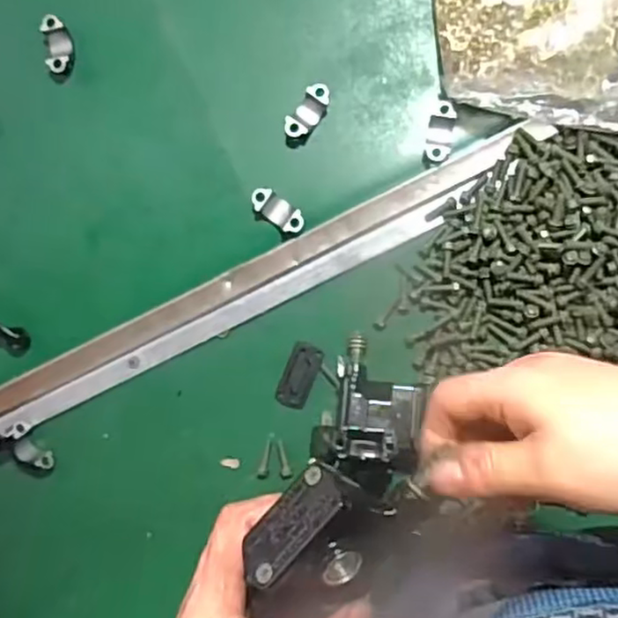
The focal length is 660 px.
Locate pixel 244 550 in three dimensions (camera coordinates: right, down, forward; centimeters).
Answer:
(-2.7, 10.0, 28.4)

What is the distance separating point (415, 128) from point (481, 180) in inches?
2.51

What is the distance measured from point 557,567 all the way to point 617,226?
0.22m

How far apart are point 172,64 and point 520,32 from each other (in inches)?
10.21

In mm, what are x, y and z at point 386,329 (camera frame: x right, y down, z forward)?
(59, 15, 498)

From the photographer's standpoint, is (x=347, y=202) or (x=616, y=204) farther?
(x=347, y=202)

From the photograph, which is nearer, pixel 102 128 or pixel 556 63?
pixel 556 63

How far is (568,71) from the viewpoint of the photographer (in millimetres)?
439

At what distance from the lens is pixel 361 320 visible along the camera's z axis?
0.50 m

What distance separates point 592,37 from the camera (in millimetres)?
432

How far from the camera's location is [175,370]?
1.719 feet

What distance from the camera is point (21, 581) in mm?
566

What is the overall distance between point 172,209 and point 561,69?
29.9cm

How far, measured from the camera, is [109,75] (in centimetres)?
52.0

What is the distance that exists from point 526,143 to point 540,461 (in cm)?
28.2

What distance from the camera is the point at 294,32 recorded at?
1.636 ft

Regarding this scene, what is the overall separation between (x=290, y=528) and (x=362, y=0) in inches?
15.50

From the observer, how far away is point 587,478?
246 mm

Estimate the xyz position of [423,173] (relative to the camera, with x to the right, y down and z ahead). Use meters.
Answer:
(0.085, -0.100, 0.483)

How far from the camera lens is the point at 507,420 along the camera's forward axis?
10.77 inches
